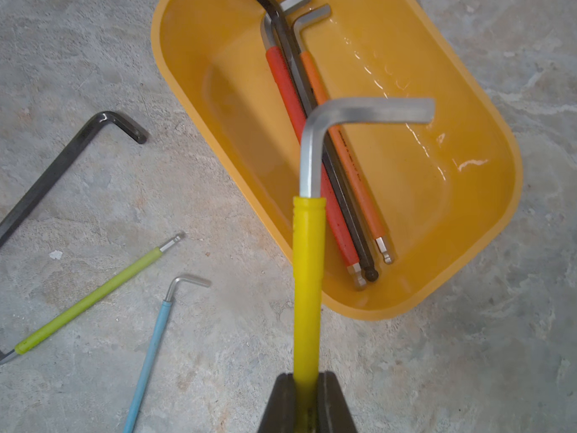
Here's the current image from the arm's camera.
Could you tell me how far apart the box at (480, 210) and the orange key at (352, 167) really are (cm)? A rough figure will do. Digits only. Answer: 10
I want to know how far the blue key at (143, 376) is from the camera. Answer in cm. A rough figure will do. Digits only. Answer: 22
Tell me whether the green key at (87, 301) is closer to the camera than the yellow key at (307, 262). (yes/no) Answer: No
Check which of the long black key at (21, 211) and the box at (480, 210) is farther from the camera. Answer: long black key
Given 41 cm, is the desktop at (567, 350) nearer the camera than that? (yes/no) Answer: Yes
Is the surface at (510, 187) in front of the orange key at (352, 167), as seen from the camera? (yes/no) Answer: Yes
